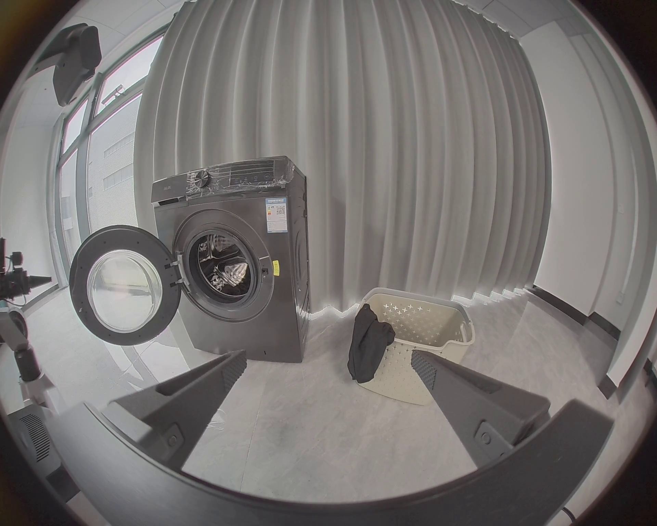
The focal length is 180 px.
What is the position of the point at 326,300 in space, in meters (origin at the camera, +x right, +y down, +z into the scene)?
(-0.017, 0.254, 1.171)

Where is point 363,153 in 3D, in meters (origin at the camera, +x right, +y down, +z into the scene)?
(0.191, -0.608, 0.886)

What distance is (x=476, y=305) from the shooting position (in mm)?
1139

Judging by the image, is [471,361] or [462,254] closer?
[471,361]

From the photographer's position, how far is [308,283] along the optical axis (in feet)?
3.355

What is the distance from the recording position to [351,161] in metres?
0.858

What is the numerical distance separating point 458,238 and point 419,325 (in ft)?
2.363

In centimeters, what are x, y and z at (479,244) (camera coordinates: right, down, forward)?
(106.9, -13.0, 102.9)

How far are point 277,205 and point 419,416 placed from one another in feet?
2.901

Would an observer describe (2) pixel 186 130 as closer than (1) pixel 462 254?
Yes

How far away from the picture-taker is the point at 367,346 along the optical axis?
1.572 feet

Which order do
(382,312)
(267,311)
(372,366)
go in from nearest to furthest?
1. (372,366)
2. (267,311)
3. (382,312)

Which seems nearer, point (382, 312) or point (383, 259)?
point (382, 312)

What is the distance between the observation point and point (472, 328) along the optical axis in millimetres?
434

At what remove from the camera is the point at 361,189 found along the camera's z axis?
3.139 ft

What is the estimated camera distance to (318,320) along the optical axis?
1.083 m

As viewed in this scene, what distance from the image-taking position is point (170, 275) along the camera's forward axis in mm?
550

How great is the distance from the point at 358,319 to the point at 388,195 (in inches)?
27.88

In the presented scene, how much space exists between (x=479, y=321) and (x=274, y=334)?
1278mm

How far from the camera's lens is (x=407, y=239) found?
1.012m

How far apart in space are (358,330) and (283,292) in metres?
0.293

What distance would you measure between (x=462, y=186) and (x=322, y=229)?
36.51 inches

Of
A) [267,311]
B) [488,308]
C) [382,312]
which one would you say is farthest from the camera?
[488,308]
